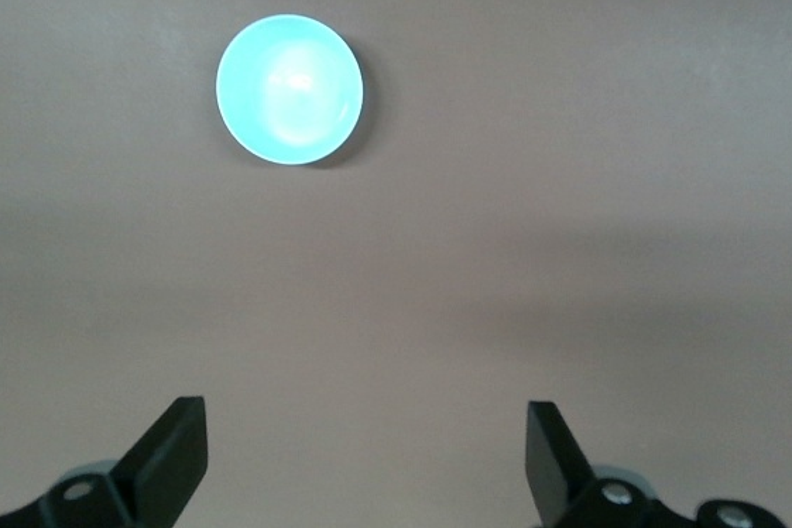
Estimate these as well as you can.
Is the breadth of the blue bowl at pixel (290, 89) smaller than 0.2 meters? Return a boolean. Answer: true
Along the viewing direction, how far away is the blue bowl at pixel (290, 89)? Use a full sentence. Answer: The camera is separated from the blue bowl at pixel (290, 89) by 48.5 centimeters.
